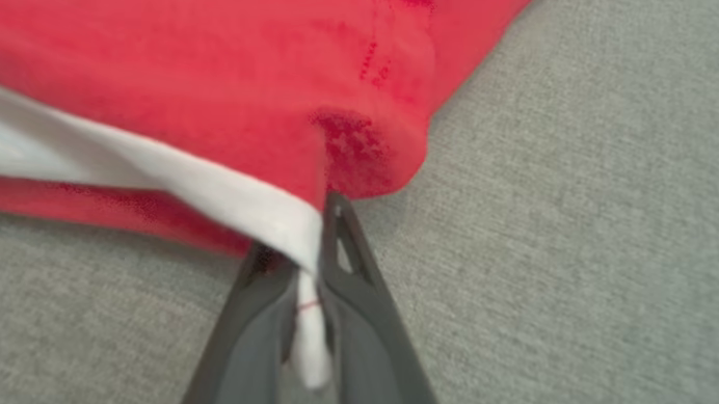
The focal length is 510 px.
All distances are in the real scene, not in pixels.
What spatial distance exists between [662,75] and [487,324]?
0.377 feet

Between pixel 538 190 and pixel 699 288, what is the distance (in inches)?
1.81

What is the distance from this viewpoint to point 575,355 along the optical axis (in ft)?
0.41

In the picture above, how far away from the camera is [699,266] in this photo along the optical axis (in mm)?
144

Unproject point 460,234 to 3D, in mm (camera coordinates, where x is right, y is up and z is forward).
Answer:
(24, -8, 130)

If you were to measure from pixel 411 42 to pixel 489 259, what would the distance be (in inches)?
2.35

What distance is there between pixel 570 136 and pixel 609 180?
16 millimetres

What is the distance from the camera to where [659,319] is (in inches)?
5.25

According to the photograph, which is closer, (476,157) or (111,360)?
(111,360)

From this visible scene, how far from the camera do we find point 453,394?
11.3 centimetres

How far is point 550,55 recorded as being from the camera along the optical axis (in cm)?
16.9

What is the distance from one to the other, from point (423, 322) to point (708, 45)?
0.16 meters

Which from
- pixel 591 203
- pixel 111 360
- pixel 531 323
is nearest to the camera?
pixel 111 360

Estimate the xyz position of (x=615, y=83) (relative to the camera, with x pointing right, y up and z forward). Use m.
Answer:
(0.080, 0.038, 0.171)

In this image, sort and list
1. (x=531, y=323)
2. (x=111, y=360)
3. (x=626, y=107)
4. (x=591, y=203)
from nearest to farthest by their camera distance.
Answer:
(x=111, y=360) → (x=531, y=323) → (x=591, y=203) → (x=626, y=107)

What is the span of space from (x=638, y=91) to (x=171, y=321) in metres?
0.16

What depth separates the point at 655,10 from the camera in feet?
0.65

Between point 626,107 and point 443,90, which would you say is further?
point 626,107

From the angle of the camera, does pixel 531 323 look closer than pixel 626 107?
Yes

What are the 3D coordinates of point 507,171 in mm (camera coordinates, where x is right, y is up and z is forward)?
(39, 8, 142)

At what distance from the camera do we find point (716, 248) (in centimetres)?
14.8

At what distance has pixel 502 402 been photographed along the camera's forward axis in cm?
11.5

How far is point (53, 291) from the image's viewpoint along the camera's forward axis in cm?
10.1
